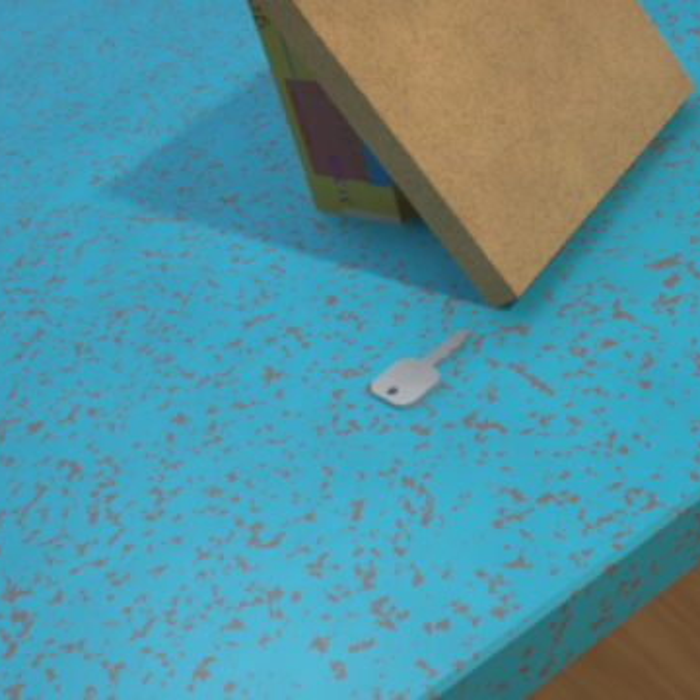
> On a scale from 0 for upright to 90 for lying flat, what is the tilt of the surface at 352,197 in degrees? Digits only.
0
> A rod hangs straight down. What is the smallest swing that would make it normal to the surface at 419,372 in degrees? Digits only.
1
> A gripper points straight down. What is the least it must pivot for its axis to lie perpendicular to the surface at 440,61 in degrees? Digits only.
59
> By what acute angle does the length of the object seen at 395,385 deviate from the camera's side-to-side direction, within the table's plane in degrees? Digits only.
42
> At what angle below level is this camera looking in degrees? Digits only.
36
